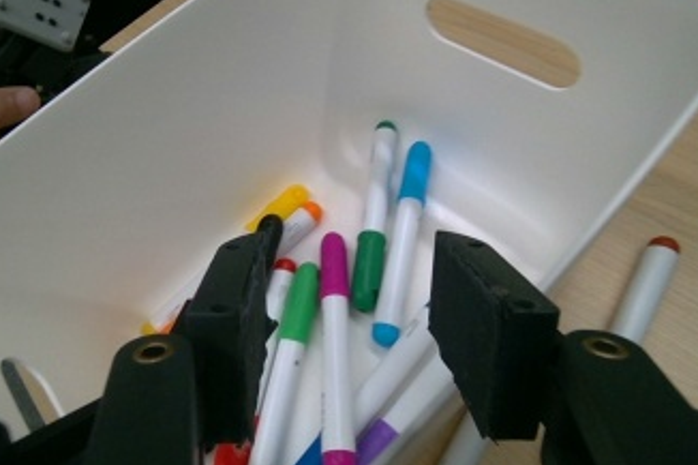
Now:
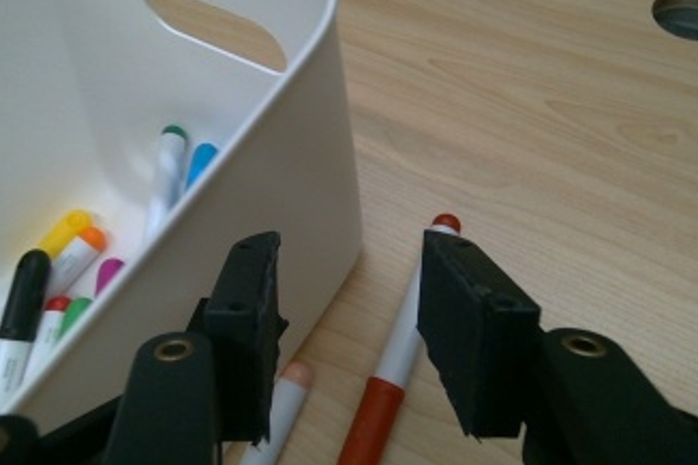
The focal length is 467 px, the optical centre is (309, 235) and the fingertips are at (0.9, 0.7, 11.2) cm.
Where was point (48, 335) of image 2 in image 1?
[280, 290]
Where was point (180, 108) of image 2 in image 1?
[399, 106]
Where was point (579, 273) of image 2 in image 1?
out of view
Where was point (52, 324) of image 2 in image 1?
[283, 282]
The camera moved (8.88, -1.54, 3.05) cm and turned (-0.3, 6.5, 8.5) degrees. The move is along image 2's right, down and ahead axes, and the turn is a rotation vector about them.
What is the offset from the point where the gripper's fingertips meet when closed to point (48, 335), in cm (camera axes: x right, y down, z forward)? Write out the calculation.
Same point in image 1: (280, 290)
Lens distortion: small
With the camera's turn undone = (280, 290) rotated by (0.3, -6.5, -8.5) degrees = (235, 296)
Shift in x = 235 − 48 = 187 px
Pixels from centre = 235 − 309 = -74 px
Depth = (focal length × move right − pixels from centre × move ahead) / shift = (467 × 8.88 − (-74) × 3.05) / 187 = (4146.96 − (-225.7)) / 187 = 4372.66 / 187 = 23.4 cm
Right of the camera = (x − centre x) × depth / focal length = (48 − 309) × 23.4 / 467 = -13.1 cm
Down from the camera = (y − centre y) × depth / focal length = (335 − 235) × 23.4 / 467 = 5.0 cm
Offset = (right, down, depth) − fingertips = (-13.1, 5.0, 23.4) − (0.9, 0.7, 11.2) = (-14.0, 4.3, 12.2) cm
Is that point where the fingertips would close? no
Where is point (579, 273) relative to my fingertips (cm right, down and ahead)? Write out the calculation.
Same point in image 1: out of view, so can't triangulate
Depth by eye ≈ 21.9 cm
Right of the camera = (x − centre x) × depth / focal length = (579 − 309) × 21.9 / 467 = 12.7 cm
Down from the camera = (y − centre y) × depth / focal length = (273 − 235) × 21.9 / 467 = 1.8 cm
Offset = (right, down, depth) − fingertips = (12.7, 1.8, 21.9) − (0.9, 0.7, 11.2) = (11.8, 1.1, 10.7) cm
Is that point where the fingertips would close? no
